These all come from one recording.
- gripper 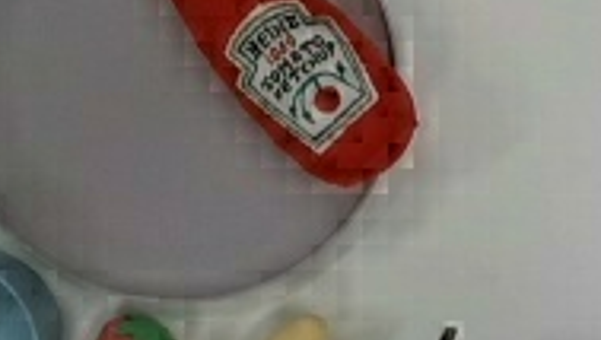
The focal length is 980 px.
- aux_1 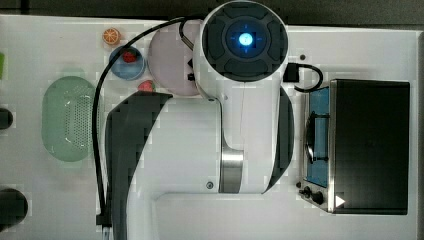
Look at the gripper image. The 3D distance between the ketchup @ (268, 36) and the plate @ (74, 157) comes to 5.3 inches.
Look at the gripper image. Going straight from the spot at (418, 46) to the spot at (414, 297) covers 5.6 inches.
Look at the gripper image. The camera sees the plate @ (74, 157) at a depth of 22.0 inches.
